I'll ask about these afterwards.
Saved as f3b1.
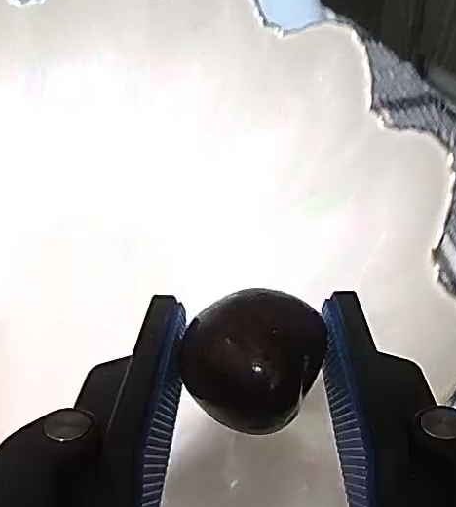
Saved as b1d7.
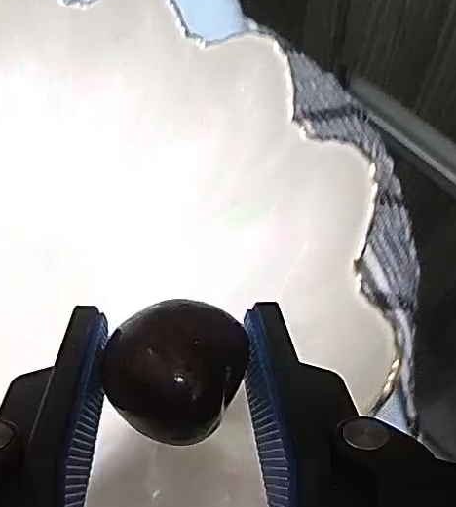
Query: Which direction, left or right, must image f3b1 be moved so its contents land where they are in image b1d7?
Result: left
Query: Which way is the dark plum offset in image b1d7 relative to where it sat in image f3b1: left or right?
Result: left
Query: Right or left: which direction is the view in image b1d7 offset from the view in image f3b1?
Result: right
